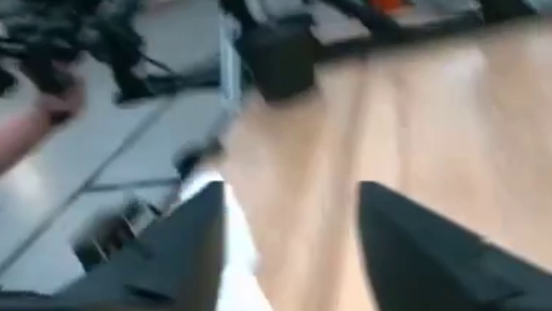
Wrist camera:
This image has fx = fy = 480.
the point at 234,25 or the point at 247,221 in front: the point at 247,221
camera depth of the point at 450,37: 66.6 cm
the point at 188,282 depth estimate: 6.8 cm
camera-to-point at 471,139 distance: 44.0 cm
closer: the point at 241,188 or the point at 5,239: the point at 241,188
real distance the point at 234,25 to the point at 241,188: 31.5 cm
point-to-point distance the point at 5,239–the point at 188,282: 283.7 cm
